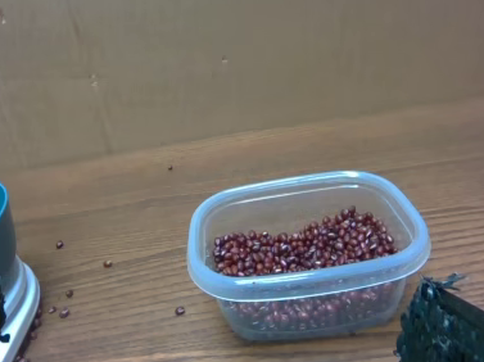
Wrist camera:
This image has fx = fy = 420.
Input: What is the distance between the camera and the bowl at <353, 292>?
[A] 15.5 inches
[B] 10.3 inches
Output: B
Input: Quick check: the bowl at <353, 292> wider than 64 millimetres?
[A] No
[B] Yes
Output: B
